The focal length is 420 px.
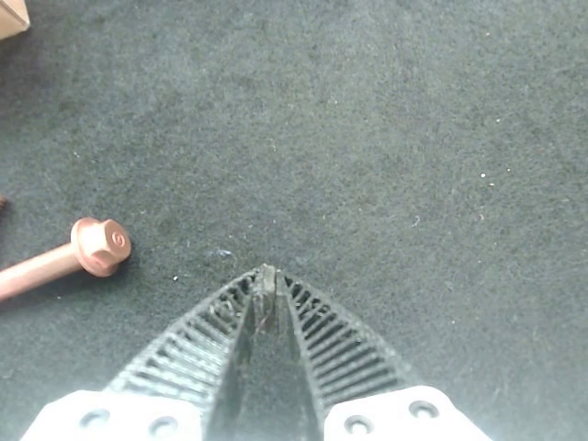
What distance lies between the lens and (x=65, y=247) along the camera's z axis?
145 mm

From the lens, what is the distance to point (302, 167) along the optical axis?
0.150m

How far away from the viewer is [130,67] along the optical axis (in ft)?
0.545

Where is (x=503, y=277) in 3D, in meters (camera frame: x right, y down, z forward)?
(0.069, 0.020, 0.135)

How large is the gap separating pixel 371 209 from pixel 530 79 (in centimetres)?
6.9

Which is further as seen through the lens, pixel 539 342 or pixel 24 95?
pixel 24 95

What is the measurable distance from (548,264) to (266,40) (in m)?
0.125

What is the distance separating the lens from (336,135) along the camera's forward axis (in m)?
0.150

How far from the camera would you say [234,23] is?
162 millimetres

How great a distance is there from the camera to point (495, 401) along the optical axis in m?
0.131

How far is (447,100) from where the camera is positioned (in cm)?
14.5

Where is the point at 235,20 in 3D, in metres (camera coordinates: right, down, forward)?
(-0.021, -0.075, 0.162)

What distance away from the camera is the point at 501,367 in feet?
0.432

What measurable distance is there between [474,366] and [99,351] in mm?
130

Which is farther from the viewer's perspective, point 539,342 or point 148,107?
point 148,107

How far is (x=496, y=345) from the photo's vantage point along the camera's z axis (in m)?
0.133

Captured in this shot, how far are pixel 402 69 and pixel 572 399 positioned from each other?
12.0 centimetres

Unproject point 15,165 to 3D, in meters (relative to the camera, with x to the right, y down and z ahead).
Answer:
(-0.110, -0.019, 0.168)

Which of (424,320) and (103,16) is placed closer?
(424,320)

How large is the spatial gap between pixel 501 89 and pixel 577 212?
47 millimetres

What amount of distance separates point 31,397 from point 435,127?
0.177 meters
